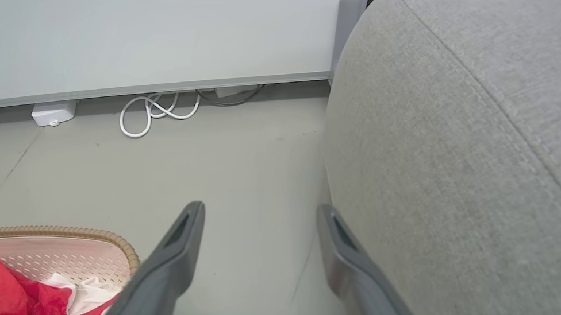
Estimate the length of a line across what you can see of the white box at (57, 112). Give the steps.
Actual span ≈ 10.0 cm
Endpoints: (32, 116), (74, 111)
Span in the image = √((74 − 32)² + (116 − 111)²) = 42 px
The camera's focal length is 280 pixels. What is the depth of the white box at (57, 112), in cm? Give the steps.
Depth = focal length × actual span / span in the image = 280 × 10.0 / 42 = 66.7 cm
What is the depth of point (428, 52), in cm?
19.0
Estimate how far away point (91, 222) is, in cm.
51.4
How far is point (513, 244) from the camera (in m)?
0.113
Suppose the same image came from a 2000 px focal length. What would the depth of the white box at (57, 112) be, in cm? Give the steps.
Depth = focal length × actual span / span in the image = 2000 × 10.0 / 42 = 476.2 cm
